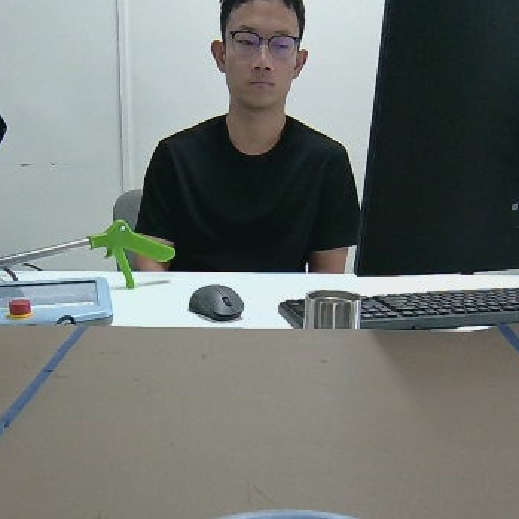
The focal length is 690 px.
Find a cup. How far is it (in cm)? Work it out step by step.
Location: (330, 308)
Opposite edges: (305, 309), (360, 309)
Span in the image = 360 − 305 = 55 px
True span ≈ 5.5 cm
Distance = focal length × true span ÷ span in the image = 690 × 5.5 ÷ 55 = 69.0 cm
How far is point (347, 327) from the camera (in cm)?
68.1
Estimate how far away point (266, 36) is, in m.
1.378
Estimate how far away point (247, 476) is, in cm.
39.3
